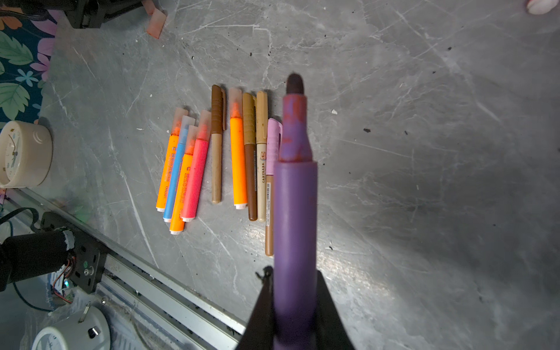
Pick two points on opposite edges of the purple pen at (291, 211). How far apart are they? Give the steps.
Actual span: about 1.4 cm
Opposite edges: (273, 211), (316, 212)
Apparent span = sqrt((316 - 273)^2 + (212 - 211)^2) = 43 px
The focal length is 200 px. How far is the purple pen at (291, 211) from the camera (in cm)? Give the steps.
Distance from the camera = focal length * actual span / apparent span = 200 * 1.4 / 43 = 6.5 cm
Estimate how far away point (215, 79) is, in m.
0.259
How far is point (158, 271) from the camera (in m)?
0.272
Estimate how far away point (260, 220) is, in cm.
21.3
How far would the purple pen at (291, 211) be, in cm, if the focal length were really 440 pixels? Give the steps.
Distance from the camera = focal length * actual span / apparent span = 440 * 1.4 / 43 = 14.3 cm
